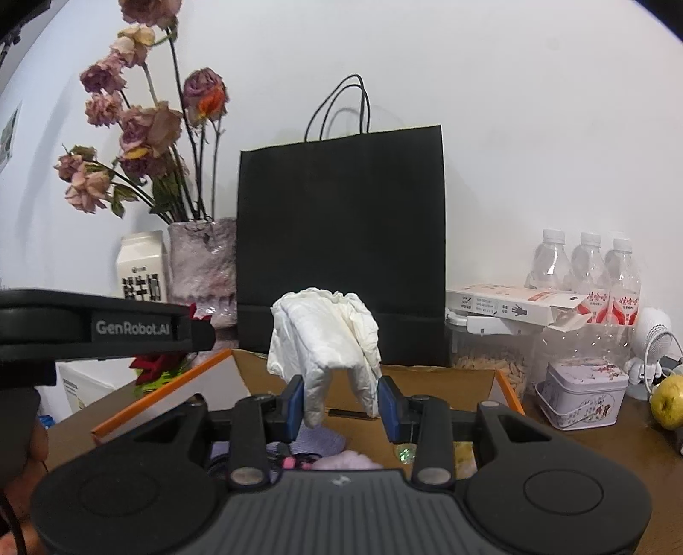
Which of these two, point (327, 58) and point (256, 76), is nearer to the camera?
point (327, 58)

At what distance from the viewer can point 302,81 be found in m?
0.407

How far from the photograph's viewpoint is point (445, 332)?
32.1 centimetres

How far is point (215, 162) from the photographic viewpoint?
475mm

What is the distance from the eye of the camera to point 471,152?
0.373 m

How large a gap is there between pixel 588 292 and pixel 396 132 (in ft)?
1.046

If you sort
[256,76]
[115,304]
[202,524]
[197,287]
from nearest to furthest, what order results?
[202,524], [115,304], [197,287], [256,76]

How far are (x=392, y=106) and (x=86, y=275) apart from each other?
826 millimetres

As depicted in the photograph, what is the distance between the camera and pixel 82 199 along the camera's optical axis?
0.293 meters

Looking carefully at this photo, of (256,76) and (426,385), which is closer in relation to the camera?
(426,385)

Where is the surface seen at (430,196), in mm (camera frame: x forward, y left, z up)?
(292, -86, 111)

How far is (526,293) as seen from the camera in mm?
312

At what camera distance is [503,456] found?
0.058m

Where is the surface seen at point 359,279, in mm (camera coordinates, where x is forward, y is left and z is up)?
(339, -18, 31)

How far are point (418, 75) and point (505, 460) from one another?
19.15 inches

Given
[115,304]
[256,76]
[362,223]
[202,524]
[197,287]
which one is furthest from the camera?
[256,76]

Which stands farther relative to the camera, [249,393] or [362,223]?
[249,393]

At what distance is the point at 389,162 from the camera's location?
30.2cm

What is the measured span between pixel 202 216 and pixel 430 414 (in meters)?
0.386

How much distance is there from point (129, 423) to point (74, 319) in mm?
181

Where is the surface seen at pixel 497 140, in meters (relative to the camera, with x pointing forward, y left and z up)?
(0.357, -0.214, 0.233)

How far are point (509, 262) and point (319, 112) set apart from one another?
1.160 ft

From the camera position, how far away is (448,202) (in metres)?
0.399
